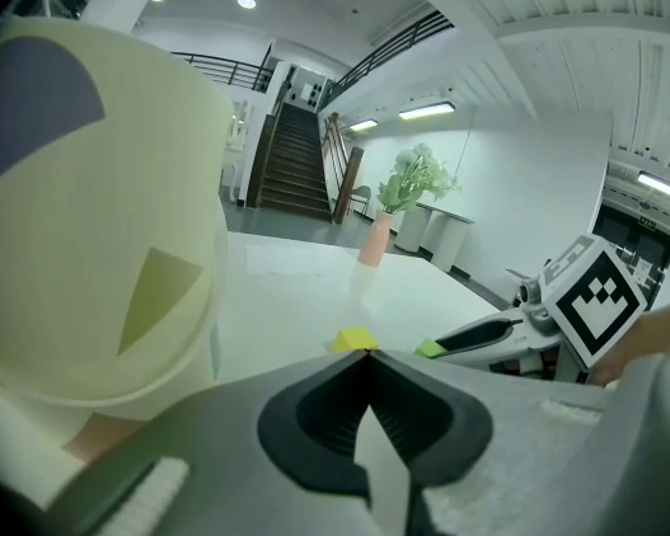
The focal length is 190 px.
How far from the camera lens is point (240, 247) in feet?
1.169

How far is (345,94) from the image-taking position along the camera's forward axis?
10.506 ft

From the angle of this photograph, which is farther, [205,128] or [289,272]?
[289,272]

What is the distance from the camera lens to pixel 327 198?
10.877 feet

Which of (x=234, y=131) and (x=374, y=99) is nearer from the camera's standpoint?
(x=234, y=131)

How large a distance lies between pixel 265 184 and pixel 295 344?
314.9 cm

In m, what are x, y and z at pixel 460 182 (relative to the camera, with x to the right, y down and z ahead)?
(1.815, -1.260, 2.268)

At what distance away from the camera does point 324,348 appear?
194 mm

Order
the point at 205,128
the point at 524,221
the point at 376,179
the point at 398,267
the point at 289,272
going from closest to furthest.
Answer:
the point at 205,128 < the point at 289,272 < the point at 398,267 < the point at 524,221 < the point at 376,179

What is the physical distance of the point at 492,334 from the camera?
0.159 m

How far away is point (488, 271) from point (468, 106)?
263.5 cm

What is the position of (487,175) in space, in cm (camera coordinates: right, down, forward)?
(201.4, -123.7, 190.7)

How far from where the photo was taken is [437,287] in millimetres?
422

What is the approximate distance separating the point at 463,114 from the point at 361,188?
98.12 inches

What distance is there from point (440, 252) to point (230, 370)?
2.510 meters

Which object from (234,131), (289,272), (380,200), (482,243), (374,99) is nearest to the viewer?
(289,272)

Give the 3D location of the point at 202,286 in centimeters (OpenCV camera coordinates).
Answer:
(-7.1, 1.0, 9.5)

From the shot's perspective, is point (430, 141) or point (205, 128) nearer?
point (205, 128)

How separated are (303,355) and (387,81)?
11.570ft

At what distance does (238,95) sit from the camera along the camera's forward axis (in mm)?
3725

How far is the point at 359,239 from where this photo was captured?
8.658ft

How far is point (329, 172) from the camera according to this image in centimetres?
372.4

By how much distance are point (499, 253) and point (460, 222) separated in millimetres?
643
